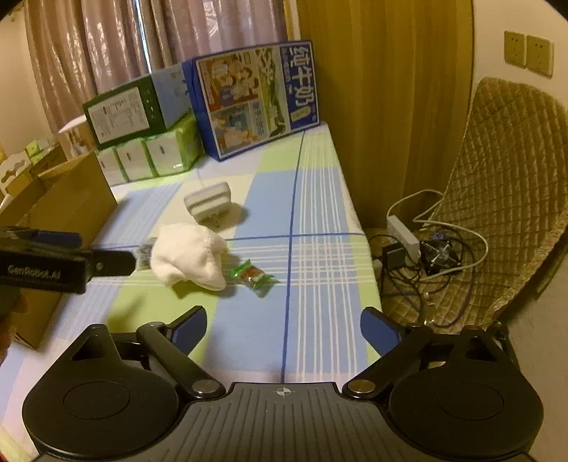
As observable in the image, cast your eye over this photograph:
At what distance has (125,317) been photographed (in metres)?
0.271

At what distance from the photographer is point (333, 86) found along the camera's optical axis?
0.590 m

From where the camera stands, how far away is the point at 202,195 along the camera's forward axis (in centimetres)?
33.1

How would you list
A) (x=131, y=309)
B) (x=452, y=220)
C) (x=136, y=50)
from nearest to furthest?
(x=131, y=309)
(x=452, y=220)
(x=136, y=50)

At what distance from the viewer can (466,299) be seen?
0.571 meters

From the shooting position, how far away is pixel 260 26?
1.056m

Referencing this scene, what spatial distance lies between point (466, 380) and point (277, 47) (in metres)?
0.603

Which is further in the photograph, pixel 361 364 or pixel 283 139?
pixel 283 139

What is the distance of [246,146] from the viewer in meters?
0.545

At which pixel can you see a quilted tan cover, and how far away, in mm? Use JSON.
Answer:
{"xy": [508, 199], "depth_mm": 428}

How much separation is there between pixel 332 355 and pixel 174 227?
22.1 centimetres

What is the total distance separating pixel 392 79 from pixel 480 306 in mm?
633

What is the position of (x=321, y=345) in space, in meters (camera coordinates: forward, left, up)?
(0.226, -0.035, -0.089)

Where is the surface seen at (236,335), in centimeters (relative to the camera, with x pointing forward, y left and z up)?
(24.4, 4.5, -8.6)

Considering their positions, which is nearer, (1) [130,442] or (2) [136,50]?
(1) [130,442]

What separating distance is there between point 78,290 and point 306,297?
20.8 cm

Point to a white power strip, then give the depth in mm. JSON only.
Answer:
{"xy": [405, 233], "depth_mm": 652}

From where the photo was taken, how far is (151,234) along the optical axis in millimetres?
384

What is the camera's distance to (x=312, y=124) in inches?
23.97
